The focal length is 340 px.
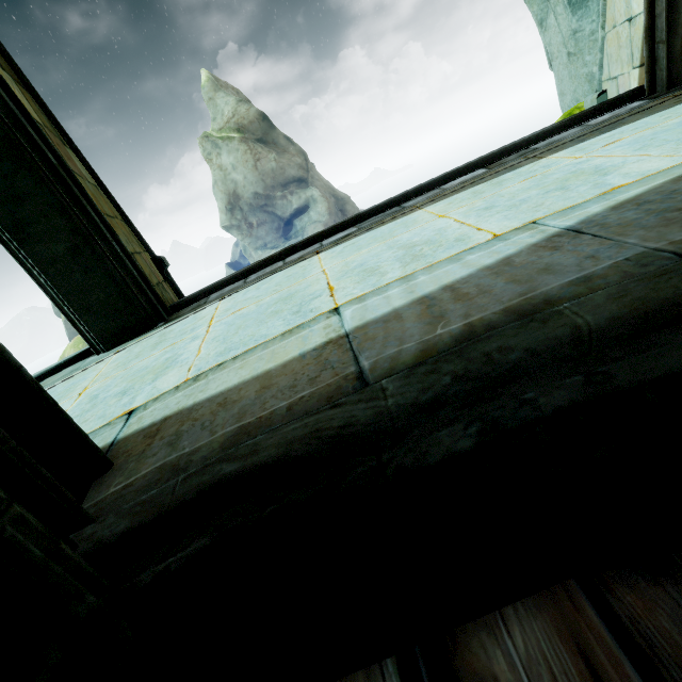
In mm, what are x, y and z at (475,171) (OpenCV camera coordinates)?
(1400, -1765, 3541)

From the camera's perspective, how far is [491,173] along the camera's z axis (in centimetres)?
296

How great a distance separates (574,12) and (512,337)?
21.4ft

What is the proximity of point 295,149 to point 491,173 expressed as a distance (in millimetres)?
44816

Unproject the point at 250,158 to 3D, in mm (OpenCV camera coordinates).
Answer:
(-10496, -21304, 39750)

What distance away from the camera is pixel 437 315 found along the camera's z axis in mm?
991

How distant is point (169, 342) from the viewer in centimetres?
240

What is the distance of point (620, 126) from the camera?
7.68 feet

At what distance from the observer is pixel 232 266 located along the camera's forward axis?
60.8 meters

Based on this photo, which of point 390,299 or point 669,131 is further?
point 669,131

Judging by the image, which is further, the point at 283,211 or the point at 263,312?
the point at 283,211

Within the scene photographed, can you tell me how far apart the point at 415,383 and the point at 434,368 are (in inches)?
2.0

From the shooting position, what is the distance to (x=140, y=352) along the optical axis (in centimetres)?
257

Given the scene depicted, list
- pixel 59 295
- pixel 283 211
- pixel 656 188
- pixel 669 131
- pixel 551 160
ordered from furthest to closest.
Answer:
1. pixel 283 211
2. pixel 59 295
3. pixel 551 160
4. pixel 669 131
5. pixel 656 188

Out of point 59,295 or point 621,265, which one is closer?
point 621,265

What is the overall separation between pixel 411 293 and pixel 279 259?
301 centimetres

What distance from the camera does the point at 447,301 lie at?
105 centimetres

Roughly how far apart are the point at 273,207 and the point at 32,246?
41788mm

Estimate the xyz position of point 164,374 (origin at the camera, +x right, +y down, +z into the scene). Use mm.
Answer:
(-882, 168, 1706)

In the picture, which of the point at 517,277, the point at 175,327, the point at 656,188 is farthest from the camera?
the point at 175,327

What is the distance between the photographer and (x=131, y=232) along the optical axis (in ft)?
14.4

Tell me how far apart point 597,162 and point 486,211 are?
0.58 meters

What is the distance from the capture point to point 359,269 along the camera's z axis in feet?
6.28
